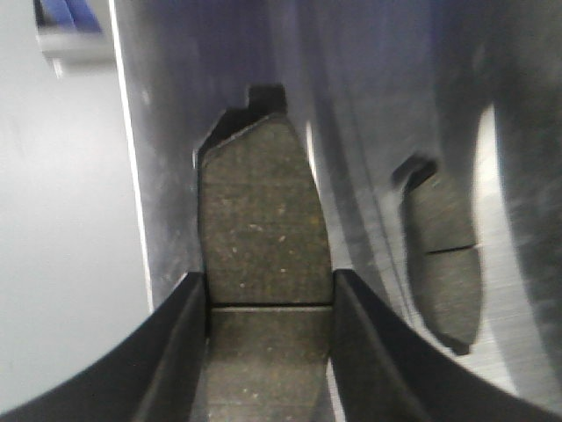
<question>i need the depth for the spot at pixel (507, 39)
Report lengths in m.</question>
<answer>0.292</answer>
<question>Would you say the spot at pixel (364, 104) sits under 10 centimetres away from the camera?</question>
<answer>no</answer>
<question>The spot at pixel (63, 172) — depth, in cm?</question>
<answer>104.8</answer>
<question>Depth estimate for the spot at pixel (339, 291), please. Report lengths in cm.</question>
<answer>11.1</answer>
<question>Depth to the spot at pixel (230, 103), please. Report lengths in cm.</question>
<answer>27.1</answer>
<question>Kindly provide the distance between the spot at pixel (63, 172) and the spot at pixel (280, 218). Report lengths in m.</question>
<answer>1.059</answer>
